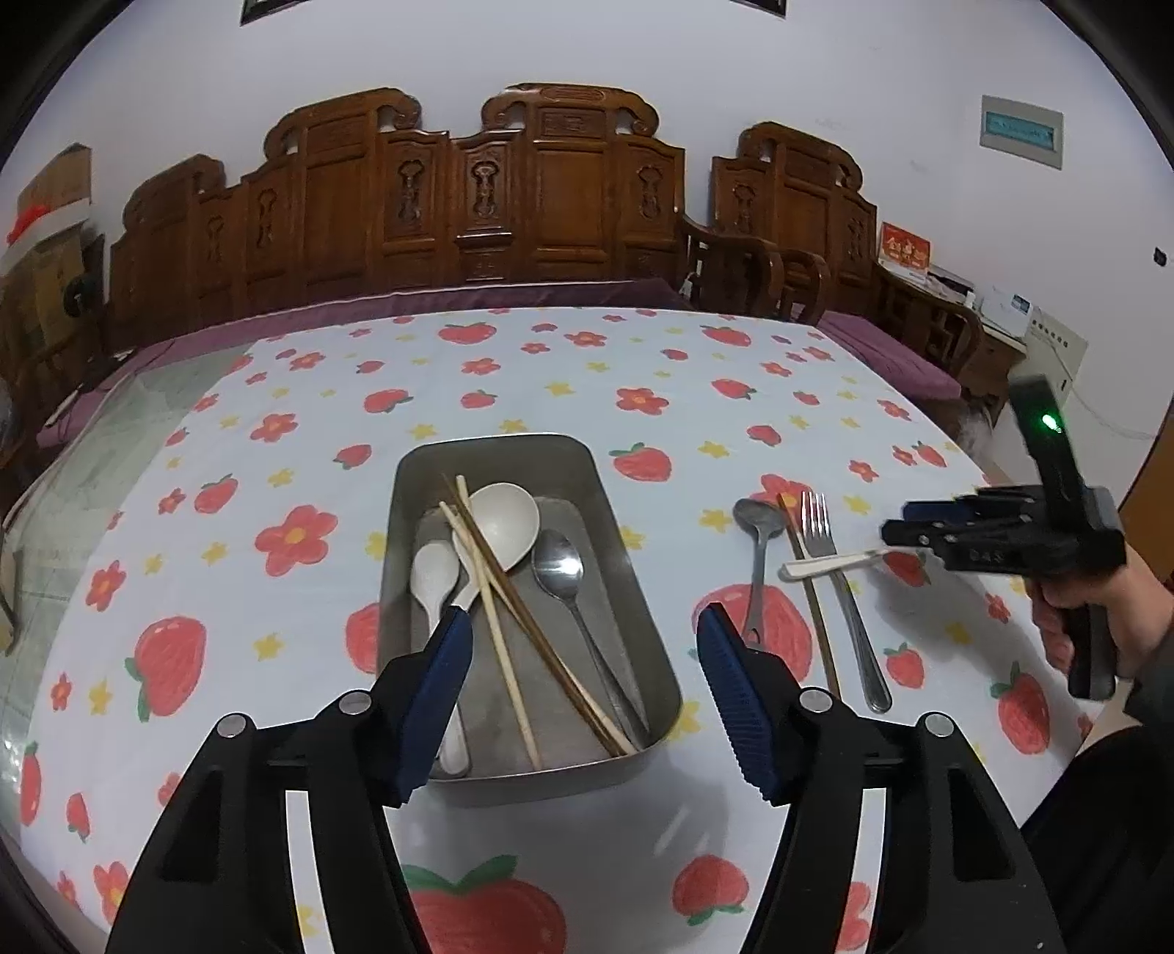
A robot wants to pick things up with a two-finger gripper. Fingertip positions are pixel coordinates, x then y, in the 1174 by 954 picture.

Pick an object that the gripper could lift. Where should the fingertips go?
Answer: [[528, 595], [649, 561]]

